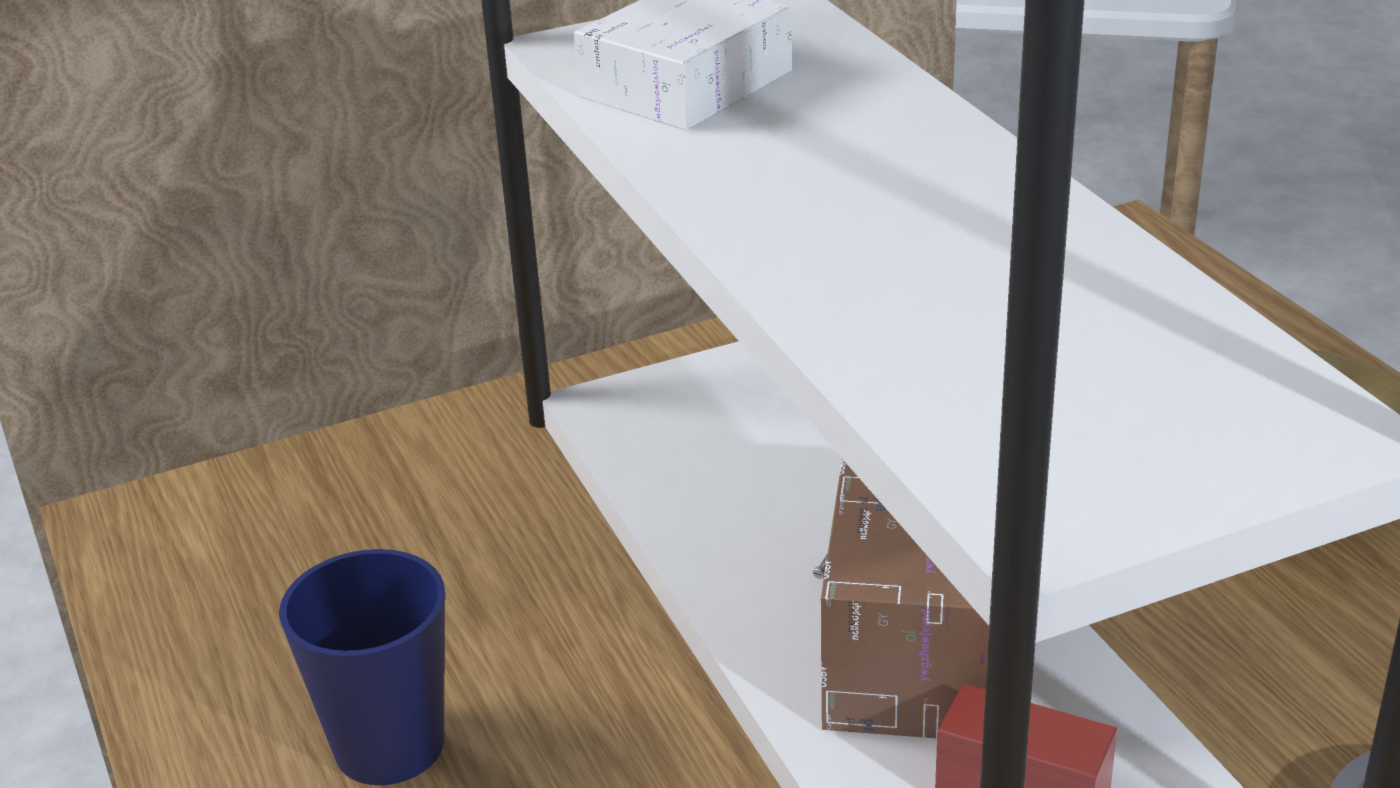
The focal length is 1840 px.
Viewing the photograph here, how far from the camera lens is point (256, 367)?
1.276 meters

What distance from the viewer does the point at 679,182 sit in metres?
0.763

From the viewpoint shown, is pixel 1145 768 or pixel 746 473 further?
pixel 746 473

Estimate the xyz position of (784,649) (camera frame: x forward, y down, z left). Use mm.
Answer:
(831, 115, -38)

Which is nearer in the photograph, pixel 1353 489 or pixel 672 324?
pixel 1353 489

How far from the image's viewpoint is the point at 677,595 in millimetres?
865

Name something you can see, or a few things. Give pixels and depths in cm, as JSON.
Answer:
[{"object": "box", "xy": [683, 56], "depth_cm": 79.1}]

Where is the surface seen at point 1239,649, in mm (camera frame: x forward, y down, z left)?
(843, 117, -248)

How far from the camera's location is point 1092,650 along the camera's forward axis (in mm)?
821

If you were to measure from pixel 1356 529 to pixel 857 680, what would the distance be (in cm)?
24.8

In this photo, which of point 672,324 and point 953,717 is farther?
point 672,324

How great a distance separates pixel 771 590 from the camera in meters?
0.866

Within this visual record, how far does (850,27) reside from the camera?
0.893 meters

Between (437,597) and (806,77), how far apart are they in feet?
0.953

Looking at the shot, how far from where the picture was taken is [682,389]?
1.013 meters

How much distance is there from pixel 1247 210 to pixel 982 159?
1.865 metres

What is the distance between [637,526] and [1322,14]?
8.245ft

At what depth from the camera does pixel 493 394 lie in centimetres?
104.8
